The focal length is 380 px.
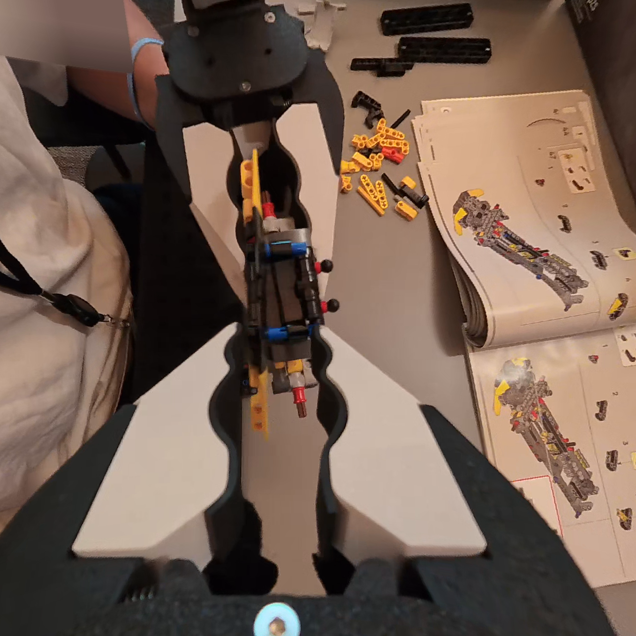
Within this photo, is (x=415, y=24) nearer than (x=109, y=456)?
No

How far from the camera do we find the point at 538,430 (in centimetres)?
39.0

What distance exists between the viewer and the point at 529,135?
47.7 cm

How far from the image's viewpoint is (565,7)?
0.528 metres

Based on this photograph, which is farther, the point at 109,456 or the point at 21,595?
the point at 109,456

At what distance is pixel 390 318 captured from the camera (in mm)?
402

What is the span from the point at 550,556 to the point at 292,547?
1.072ft

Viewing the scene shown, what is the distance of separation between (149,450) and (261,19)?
0.231 meters

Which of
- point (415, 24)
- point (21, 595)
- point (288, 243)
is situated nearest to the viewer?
point (21, 595)

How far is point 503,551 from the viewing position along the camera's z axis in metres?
0.061

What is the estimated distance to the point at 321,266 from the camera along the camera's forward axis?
160mm

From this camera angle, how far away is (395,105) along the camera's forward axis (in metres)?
0.465

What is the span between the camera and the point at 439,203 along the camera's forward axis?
437 millimetres

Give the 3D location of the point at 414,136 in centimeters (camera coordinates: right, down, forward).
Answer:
(10.3, -19.5, 45.8)

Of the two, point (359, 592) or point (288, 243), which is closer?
point (359, 592)

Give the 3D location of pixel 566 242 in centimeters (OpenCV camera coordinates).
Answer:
(24.9, -7.3, 42.2)

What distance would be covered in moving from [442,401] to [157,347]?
284 millimetres

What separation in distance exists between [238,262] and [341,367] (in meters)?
0.094

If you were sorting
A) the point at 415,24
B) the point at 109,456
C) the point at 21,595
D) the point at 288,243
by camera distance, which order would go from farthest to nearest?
the point at 415,24 → the point at 288,243 → the point at 109,456 → the point at 21,595

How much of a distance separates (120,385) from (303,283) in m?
0.304

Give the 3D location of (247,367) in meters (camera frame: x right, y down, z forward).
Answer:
(-0.028, 0.020, 0.148)

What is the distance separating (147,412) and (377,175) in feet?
1.339

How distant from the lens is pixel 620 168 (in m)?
0.484
